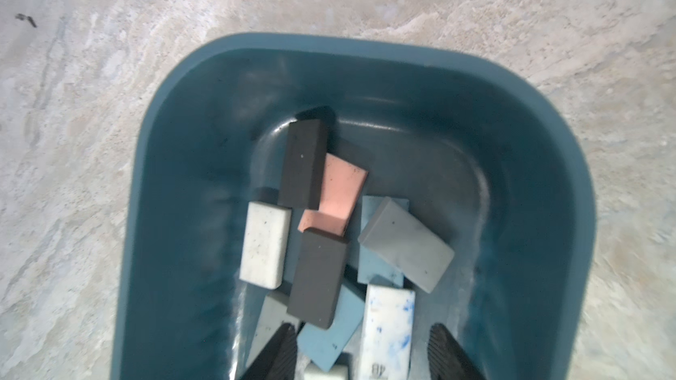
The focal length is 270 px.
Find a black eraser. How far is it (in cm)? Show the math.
Location: (306, 164)
Edge pixels: (298, 208), (309, 119)
Size in the image = sqrt((309 - 298)^2 + (208 - 119)^2) = 90 px
Actual size: about 4.5 cm
Distance = focal length * actual size / size in the image = 270 * 4.5 / 90 = 13.5 cm
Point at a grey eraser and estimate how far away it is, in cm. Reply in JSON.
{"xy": [405, 254], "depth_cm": 13.3}
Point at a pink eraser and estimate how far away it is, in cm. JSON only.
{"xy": [342, 190], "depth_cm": 14.8}
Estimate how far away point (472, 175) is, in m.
0.142
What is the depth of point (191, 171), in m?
0.128
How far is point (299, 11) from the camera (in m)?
0.163
